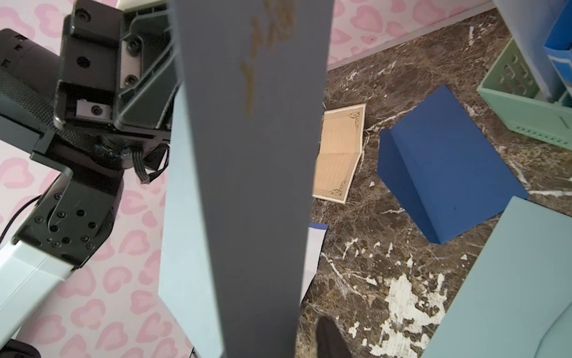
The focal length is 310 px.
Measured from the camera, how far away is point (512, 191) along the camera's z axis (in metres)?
0.368

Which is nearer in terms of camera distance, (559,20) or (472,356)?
(559,20)

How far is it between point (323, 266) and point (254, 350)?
508mm

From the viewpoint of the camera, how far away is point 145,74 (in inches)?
6.66

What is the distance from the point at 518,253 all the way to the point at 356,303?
22.3 centimetres

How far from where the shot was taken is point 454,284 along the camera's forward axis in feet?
1.258

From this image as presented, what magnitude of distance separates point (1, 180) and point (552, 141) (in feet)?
2.920

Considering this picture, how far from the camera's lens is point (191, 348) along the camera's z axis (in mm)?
823

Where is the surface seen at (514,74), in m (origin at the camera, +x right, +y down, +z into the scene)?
(0.261, -0.112, 0.354)

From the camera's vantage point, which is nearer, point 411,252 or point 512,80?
point 512,80

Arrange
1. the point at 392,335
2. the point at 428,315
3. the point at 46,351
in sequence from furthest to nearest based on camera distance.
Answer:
1. the point at 46,351
2. the point at 392,335
3. the point at 428,315

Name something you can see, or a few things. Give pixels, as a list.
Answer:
- envelope (253, 119)

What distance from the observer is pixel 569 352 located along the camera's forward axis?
11.34 inches

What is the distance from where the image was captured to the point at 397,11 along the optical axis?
1.965 feet

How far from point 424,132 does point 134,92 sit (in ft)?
1.463

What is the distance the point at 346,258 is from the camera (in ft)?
1.741

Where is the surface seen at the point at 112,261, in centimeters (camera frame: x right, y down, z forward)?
(-39.5, 17.2, 71.5)

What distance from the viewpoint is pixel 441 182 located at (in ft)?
1.446
